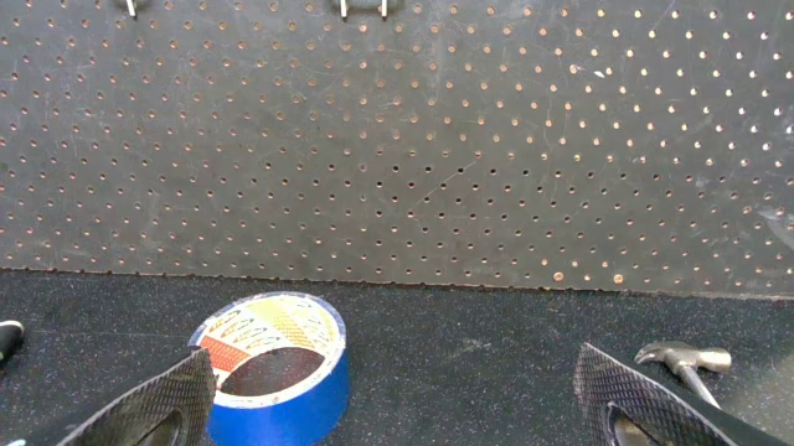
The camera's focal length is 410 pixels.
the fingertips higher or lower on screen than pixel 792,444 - Higher.
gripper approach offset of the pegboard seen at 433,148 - 238 mm.
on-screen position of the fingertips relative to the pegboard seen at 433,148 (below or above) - Below.
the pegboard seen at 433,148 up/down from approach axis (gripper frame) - Down 23 mm.
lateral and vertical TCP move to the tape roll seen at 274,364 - Left 87 mm, down 146 mm.
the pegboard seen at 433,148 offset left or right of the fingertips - Right 26 mm.
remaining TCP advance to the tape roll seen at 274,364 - 129 mm.
